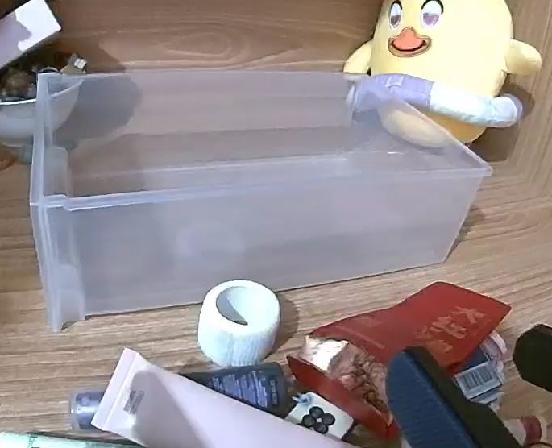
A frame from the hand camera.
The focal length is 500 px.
Question: How far from the camera would you say the spot at pixel (495, 442) is? Use a full sentence.
Answer: The distance from the camera to the spot at pixel (495, 442) comes out to 7.5 cm.

Question: What distance is the spot at pixel (201, 289) from the camera at? Use a full sentence.
Answer: The distance from the camera to the spot at pixel (201, 289) comes out to 25.4 cm.

Question: Is the spot at pixel (251, 419) less than 30 cm from the camera? Reply YES or NO.
Answer: YES

